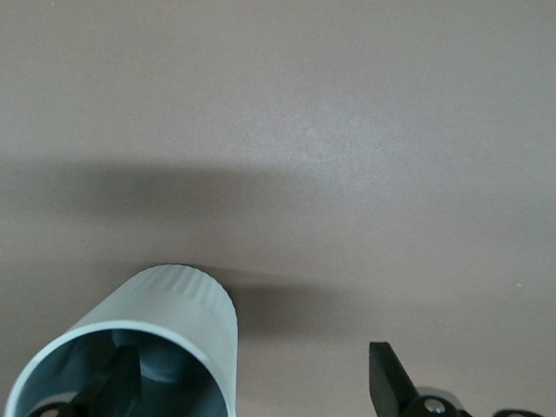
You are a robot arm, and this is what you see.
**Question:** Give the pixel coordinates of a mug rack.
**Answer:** No mug rack in view, so I can't say.

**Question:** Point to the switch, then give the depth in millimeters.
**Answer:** I can't find the switch in this picture.

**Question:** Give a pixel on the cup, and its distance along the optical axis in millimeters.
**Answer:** (193,313), 169mm

